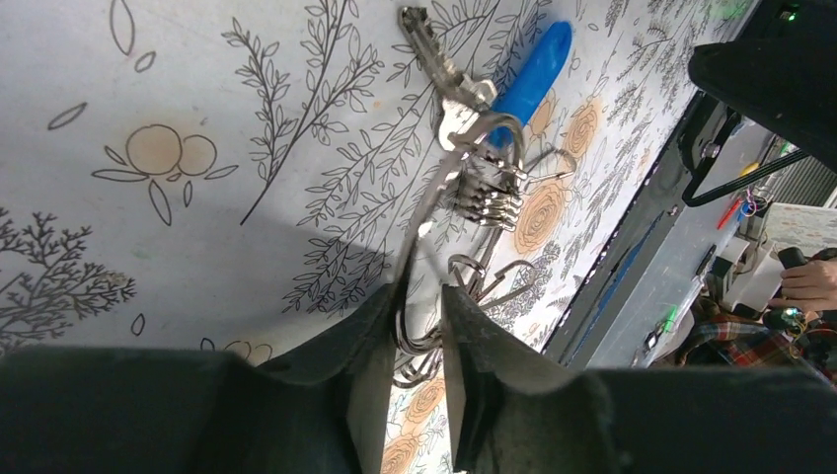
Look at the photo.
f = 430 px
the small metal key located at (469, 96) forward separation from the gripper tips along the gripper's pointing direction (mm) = 39
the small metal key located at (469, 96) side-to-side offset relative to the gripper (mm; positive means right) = 18
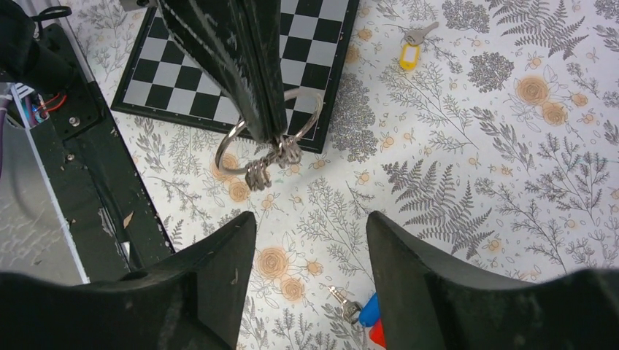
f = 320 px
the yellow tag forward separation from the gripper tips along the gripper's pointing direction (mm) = 326
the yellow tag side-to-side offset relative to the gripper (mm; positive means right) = 134
